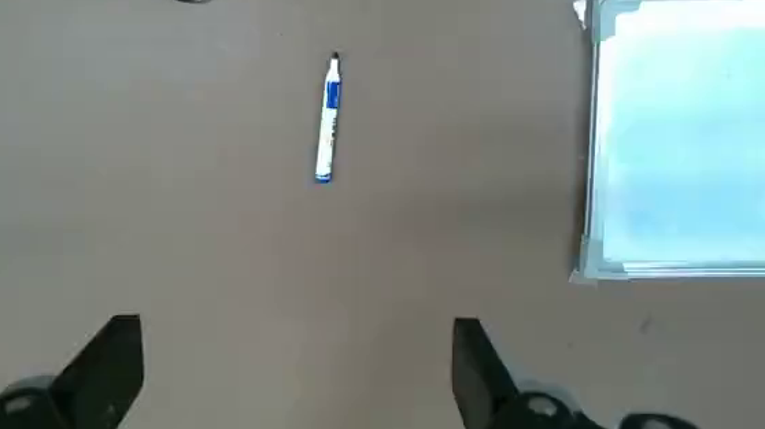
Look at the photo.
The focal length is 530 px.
> find the forward offset of the marker at (x=326, y=119) from the fingertips along the gripper's pointing direction
16.2 inches
